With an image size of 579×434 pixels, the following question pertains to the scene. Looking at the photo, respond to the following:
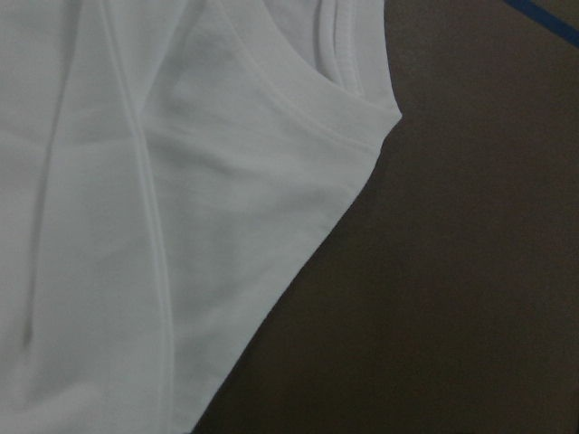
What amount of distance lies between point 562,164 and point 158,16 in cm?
22.3

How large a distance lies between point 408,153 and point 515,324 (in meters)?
0.10

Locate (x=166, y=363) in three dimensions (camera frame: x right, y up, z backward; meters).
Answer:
(-0.049, -0.059, -0.165)

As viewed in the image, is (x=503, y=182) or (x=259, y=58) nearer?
(x=259, y=58)

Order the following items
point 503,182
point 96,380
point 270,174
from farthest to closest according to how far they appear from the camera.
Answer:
point 503,182 > point 270,174 > point 96,380

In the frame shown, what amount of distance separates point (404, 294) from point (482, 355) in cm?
5.2

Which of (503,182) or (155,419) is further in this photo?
(503,182)

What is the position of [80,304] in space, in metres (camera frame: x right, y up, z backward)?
(-0.080, -0.034, -0.159)

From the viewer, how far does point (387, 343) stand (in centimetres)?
19.3

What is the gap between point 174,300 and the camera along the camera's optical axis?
168 mm

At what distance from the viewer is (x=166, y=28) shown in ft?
0.58

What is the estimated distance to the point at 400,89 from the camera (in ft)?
0.69

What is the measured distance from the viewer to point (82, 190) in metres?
0.16

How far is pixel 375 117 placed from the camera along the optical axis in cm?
20.0

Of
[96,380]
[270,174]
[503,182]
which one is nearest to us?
[96,380]

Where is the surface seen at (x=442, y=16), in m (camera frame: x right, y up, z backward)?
(0.081, 0.106, -0.223)

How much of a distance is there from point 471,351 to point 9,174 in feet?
0.71

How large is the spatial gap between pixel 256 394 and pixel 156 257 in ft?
0.23

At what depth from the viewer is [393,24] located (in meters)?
0.21

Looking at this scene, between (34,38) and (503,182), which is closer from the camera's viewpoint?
(34,38)

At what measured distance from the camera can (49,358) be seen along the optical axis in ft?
0.50

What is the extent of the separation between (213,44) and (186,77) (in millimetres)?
20

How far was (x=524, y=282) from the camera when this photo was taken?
0.715ft
